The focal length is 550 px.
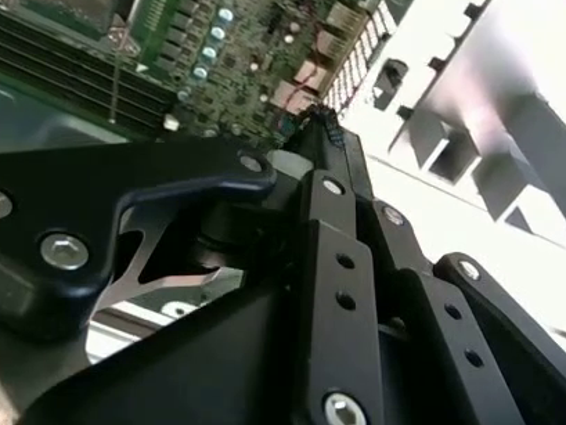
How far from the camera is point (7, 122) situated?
0.339m

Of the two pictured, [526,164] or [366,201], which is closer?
[366,201]

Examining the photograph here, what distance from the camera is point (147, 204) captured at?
0.309ft

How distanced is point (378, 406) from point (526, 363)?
45 mm

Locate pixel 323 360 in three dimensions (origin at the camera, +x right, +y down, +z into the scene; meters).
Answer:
(0.005, 0.019, 0.073)

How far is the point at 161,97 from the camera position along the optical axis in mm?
361

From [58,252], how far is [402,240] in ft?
0.239

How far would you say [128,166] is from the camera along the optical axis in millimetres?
97

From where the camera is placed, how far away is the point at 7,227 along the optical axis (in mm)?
75

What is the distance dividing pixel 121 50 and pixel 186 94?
4.9 centimetres

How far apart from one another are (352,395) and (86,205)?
48mm

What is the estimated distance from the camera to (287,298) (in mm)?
92

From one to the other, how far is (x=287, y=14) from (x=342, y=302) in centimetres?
27.4

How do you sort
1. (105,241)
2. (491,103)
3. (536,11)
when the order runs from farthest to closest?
(491,103), (536,11), (105,241)

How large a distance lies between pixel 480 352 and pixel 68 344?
2.49 inches

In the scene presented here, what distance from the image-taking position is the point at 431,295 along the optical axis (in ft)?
0.322

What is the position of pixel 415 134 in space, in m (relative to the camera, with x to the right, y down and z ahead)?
(0.094, -0.055, 0.385)

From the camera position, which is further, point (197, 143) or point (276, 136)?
point (276, 136)

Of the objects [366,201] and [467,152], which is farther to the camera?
[467,152]

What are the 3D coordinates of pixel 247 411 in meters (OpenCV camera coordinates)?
(-0.004, 0.025, 0.070)

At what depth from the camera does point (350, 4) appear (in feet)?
1.030

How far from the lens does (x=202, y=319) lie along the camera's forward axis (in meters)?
0.081

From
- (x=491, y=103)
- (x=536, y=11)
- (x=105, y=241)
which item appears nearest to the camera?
(x=105, y=241)
